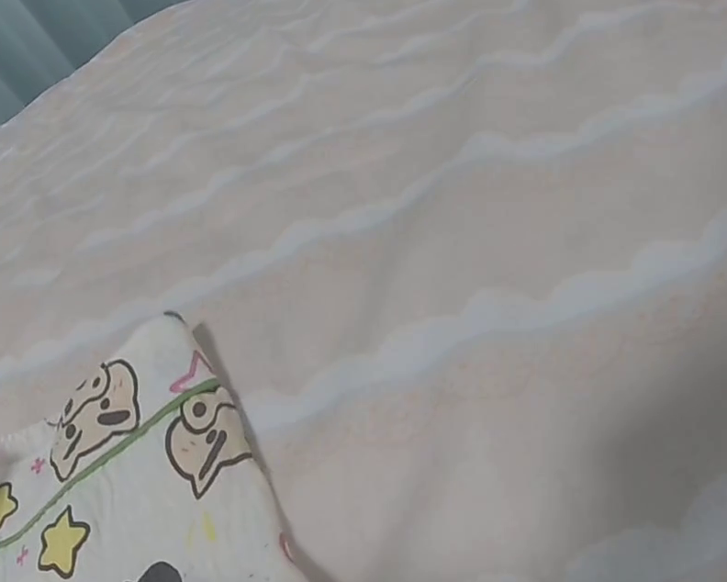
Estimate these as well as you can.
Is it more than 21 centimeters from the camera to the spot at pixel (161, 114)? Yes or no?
Yes
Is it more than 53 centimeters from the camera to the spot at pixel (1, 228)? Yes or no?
No
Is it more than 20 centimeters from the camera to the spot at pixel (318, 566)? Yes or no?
No
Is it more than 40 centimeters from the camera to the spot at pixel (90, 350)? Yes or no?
No
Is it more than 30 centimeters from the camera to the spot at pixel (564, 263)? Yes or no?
No
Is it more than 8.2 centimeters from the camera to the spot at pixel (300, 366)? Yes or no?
Yes
